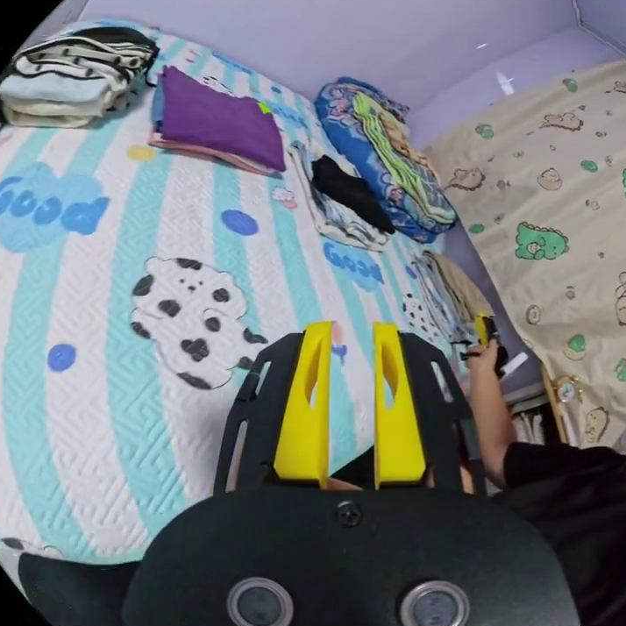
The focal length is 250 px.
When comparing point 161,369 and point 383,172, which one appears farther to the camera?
point 383,172

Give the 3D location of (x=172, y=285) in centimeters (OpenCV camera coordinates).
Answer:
(-21.3, -4.2, 34.4)

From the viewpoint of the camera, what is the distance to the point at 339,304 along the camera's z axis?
0.576 m

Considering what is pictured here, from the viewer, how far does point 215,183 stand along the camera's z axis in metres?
0.490

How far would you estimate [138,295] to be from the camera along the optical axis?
0.300 metres

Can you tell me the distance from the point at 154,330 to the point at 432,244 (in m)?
1.472

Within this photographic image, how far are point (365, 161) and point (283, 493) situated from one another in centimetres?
121.9

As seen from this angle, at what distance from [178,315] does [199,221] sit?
0.644ft

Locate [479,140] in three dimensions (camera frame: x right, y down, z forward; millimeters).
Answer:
(943, -1067, 1044)

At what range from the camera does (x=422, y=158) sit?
45.60 inches

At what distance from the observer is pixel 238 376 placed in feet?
1.129

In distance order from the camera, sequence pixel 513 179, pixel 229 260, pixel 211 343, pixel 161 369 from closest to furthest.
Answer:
pixel 161 369, pixel 211 343, pixel 229 260, pixel 513 179

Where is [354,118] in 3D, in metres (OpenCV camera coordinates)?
(0.181, -1.064, 1.097)

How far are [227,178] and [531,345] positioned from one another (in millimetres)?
1372

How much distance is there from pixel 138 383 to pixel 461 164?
1.699 meters

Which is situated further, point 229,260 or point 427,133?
point 427,133

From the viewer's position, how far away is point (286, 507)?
0.158ft

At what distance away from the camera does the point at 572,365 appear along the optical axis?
0.719 meters

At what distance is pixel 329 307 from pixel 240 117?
1.840ft

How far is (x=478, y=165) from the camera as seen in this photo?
105.9 centimetres

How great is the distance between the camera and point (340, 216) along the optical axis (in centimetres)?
66.6

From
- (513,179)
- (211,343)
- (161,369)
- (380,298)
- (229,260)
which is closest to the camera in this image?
(161,369)

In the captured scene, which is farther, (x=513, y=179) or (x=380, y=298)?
(x=513, y=179)
